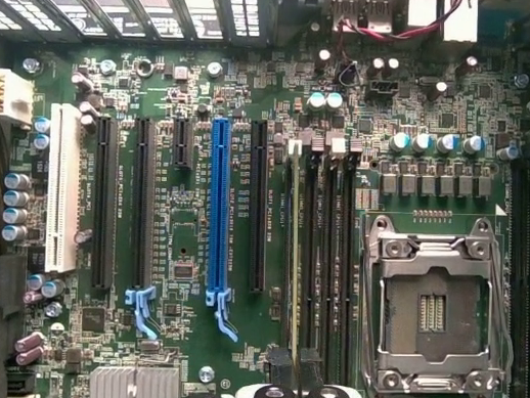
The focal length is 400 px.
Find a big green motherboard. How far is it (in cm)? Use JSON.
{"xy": [183, 294], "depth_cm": 21.7}
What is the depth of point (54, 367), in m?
0.214
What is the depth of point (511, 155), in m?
0.217
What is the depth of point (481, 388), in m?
0.213
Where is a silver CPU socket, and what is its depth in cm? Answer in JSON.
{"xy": [434, 304], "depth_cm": 21.8}
